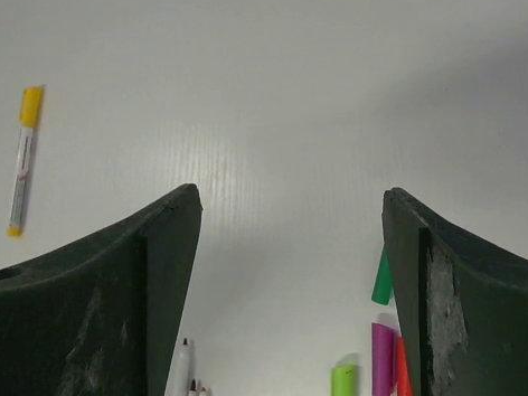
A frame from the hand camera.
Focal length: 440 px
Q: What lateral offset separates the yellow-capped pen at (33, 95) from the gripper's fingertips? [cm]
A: left 25.9 cm
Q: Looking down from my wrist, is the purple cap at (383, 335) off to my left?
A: nope
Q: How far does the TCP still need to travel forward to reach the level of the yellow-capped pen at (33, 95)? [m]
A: 0.214 m
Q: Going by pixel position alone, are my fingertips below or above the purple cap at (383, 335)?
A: above
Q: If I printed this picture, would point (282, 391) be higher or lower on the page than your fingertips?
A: lower
